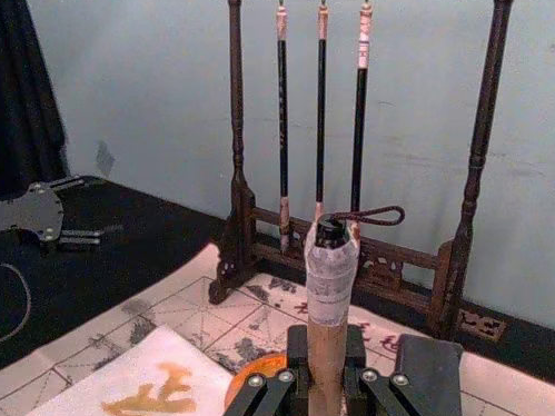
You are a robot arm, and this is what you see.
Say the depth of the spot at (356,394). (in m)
0.134 m
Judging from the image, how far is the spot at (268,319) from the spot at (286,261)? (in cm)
6.7 cm
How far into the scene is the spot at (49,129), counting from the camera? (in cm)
97.6 cm
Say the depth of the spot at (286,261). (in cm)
49.6 cm
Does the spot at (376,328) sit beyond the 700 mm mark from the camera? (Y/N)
N
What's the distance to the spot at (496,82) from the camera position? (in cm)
31.6 cm
